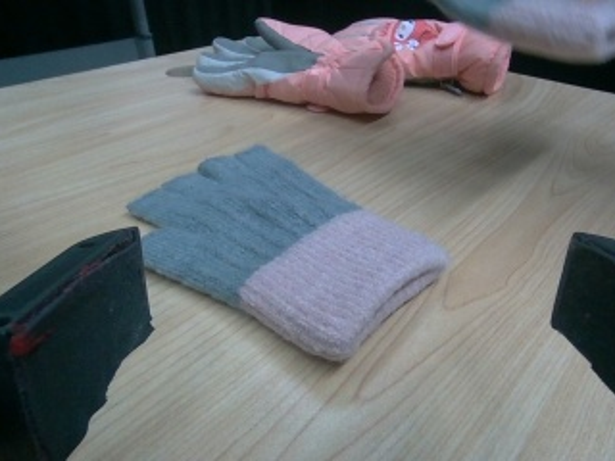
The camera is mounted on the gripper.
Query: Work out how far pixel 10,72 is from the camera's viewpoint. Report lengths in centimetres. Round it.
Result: approximately 137 centimetres
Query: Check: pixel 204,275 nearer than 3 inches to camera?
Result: no
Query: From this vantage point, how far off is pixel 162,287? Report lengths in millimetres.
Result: approximately 187 millimetres
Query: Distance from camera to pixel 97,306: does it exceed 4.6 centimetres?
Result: yes
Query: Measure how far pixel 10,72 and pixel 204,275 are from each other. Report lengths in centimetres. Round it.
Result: approximately 160 centimetres
